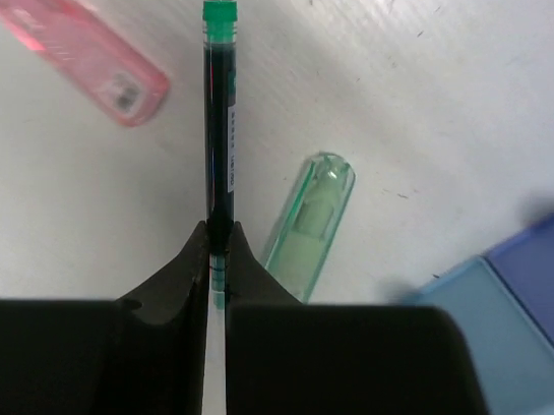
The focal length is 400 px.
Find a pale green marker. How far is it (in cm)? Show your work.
Location: (311, 226)
Opposite edges: (281, 213), (335, 234)
Apparent span = √((335 − 281)² + (234 − 213)²) = 58 px
True span ≈ 2.6 cm
Distance from the camera = focal length × true span ÷ apparent span = 400 × 2.6 ÷ 58 = 17.9 cm
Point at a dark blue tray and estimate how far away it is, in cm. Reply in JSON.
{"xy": [535, 241], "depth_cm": 17.7}
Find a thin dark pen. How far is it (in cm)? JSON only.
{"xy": [219, 109], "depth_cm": 11.7}
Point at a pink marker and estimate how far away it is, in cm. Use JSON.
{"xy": [65, 33], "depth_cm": 15.5}
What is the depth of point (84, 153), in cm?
18.2
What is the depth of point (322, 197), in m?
0.173
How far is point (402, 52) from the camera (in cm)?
15.3
